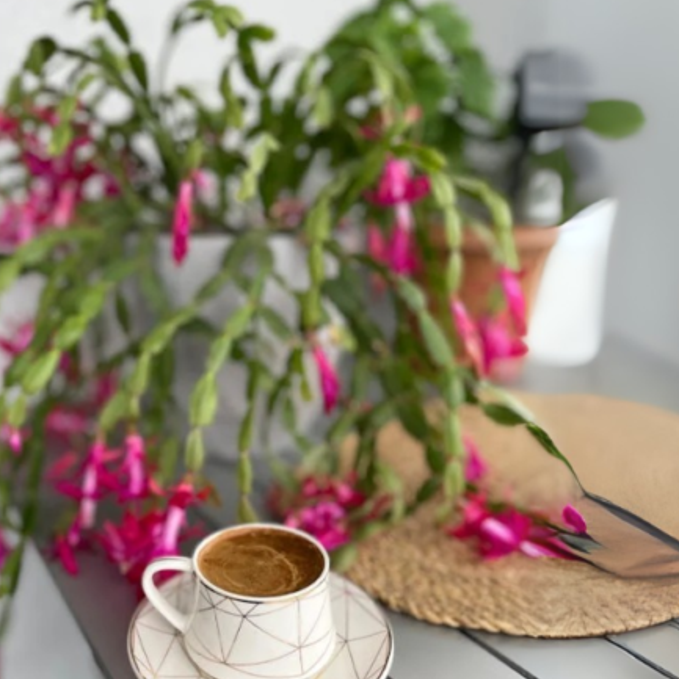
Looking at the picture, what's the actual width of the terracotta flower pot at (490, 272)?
4.5 inches

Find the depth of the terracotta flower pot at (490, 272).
38.3 inches

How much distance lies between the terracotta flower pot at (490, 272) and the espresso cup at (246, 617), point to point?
18.1 inches

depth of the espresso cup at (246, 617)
23.6 inches

